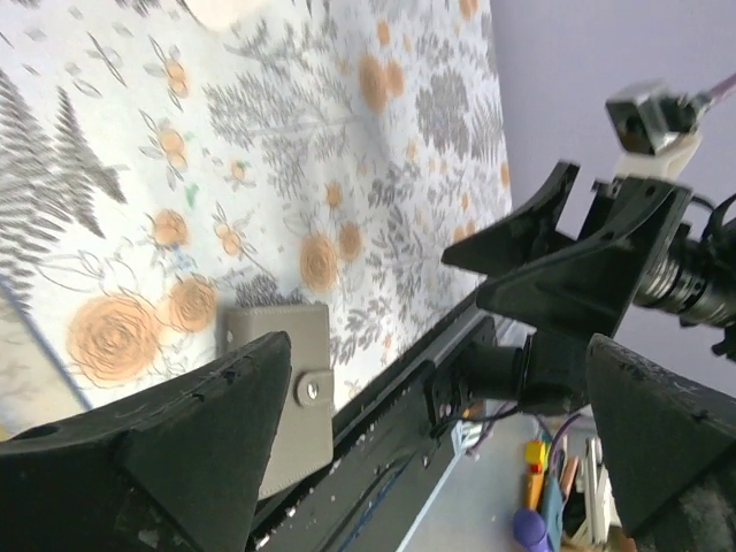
Quick one: fingertip distance to the grey card holder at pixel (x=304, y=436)? Answer: 7.3 in
